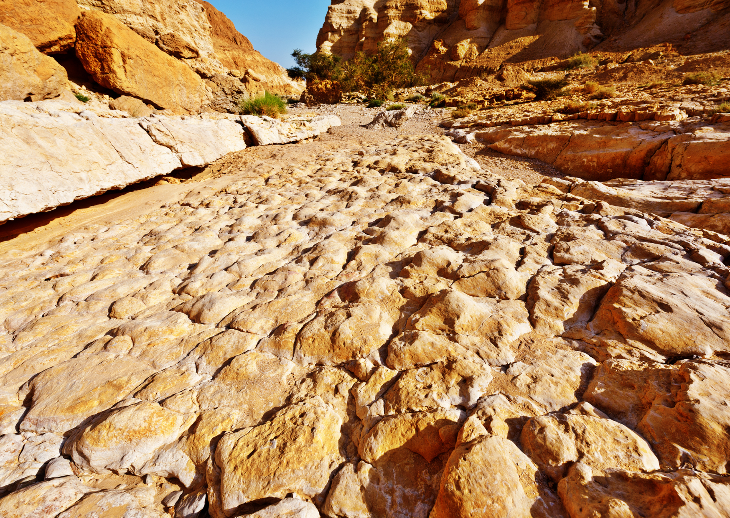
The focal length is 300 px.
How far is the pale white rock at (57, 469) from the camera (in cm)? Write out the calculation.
Edge pixels: (44, 478), (73, 472)
True size ≈ 12.0 cm
Apparent size = √((73 - 44)² + (478 - 472)²) = 30 px
Distance from the camera = focal length · true size / apparent size = 300 · 12.0 / 30 = 120.0 cm
